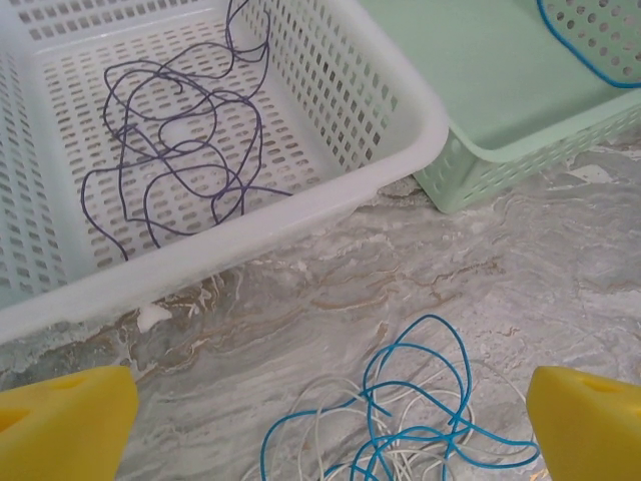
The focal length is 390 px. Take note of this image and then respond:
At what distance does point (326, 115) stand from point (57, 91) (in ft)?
0.78

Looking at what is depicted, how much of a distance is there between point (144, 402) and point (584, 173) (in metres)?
0.37

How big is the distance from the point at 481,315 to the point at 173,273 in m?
0.20

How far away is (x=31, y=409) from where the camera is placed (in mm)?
70

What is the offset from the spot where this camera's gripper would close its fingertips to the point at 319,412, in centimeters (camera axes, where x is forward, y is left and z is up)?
(14.1, 0.5, -6.7)

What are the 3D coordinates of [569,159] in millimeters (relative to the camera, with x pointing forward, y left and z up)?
(334, -209, 70)

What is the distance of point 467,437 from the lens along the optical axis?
0.23 m

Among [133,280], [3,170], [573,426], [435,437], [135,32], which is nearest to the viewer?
[573,426]

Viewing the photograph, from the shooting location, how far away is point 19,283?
8.14 inches

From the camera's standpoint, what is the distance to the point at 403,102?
0.22 meters

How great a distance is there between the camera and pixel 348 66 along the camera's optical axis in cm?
26.1

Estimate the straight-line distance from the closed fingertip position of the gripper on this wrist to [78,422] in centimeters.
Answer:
5.2

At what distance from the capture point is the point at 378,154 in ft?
0.83

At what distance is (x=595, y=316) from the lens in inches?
10.62

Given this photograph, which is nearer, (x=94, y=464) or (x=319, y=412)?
(x=94, y=464)

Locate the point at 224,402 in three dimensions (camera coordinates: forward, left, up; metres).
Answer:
(0.234, 0.060, -0.096)

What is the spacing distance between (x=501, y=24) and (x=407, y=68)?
0.27 meters

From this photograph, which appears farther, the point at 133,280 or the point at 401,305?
the point at 401,305

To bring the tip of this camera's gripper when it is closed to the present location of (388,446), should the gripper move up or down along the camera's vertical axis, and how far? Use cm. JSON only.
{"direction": "down", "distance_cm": 8.4}

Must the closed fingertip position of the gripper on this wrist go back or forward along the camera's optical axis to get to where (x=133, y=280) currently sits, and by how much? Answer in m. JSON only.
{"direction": "forward", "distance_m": 0.064}

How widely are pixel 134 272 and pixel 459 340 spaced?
0.656 feet

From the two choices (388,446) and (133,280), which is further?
(388,446)

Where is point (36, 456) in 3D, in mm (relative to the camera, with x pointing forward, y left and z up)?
(65, 48, -36)

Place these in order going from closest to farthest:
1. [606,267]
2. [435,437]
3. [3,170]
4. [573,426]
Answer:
[573,426] → [435,437] → [3,170] → [606,267]

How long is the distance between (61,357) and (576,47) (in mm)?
514

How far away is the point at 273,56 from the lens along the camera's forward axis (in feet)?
1.12

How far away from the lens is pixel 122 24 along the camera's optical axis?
36.8 centimetres
